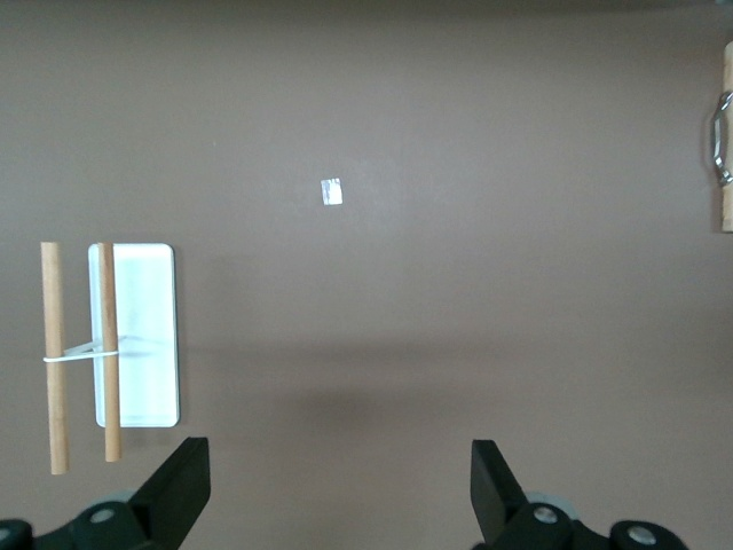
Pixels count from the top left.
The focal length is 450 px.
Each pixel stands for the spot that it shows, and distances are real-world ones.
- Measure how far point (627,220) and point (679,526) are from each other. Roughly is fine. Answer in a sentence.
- The real-world distance between point (627,220) and point (679,526) is approximately 42 cm.
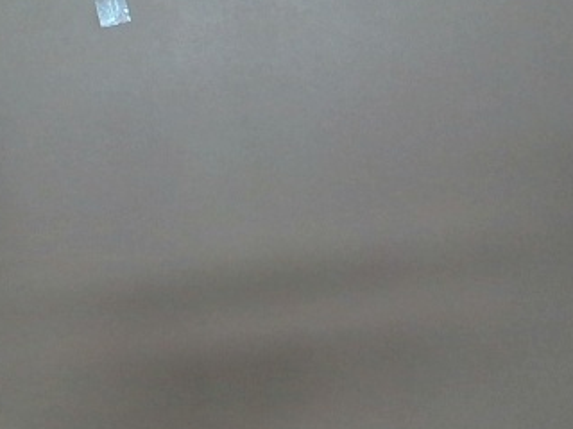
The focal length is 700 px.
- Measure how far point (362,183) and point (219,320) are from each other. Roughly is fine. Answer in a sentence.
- The real-world distance between point (362,183) and point (219,320) is approximately 17 cm.
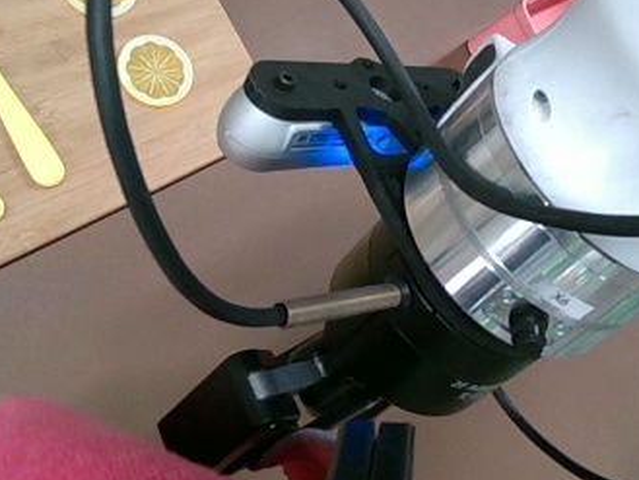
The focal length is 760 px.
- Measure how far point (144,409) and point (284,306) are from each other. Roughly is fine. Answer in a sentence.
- The real-world distance between point (144,409) and point (284,306) is approximately 36 cm.
